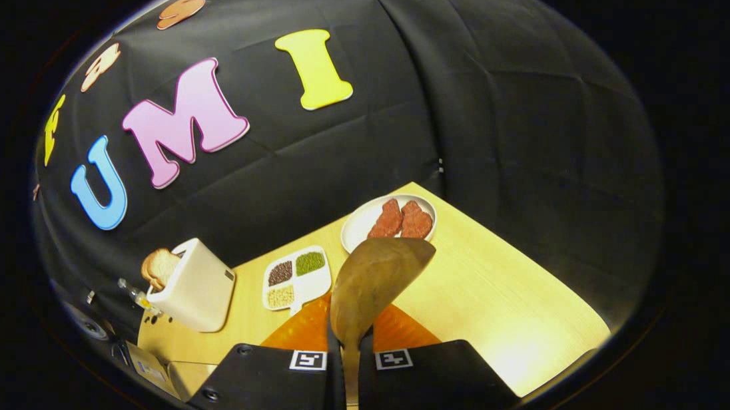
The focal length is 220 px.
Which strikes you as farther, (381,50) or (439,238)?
(381,50)

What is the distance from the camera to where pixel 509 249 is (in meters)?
0.276

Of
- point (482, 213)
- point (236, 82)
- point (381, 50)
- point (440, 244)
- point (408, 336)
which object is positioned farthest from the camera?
point (482, 213)

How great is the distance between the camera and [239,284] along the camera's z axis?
1.420ft

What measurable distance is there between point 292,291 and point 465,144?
0.718 m

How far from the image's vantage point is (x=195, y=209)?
1.541 ft

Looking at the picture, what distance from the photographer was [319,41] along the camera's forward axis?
43.7 centimetres

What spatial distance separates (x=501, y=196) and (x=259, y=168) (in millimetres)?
800

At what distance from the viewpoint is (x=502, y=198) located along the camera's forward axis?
0.661 m

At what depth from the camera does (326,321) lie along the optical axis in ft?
0.310

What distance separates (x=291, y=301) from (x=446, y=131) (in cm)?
74.3

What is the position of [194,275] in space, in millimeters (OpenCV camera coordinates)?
(-350, 171, 312)

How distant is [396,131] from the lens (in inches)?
26.02

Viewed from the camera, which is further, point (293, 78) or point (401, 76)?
point (401, 76)

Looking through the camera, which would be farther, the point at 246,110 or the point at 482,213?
the point at 482,213

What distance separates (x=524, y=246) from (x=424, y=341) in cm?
86.4

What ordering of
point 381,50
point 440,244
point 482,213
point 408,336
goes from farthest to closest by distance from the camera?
1. point 482,213
2. point 381,50
3. point 440,244
4. point 408,336

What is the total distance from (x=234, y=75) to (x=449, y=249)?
0.685 metres

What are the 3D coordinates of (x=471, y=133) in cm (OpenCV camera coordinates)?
(36.5, -27.0, 62.1)

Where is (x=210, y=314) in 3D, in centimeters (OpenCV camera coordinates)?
(-31.1, 26.3, 29.5)

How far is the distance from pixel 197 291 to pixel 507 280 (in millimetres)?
549

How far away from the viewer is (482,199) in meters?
0.732

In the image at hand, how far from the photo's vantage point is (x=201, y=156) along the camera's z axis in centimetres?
43.2
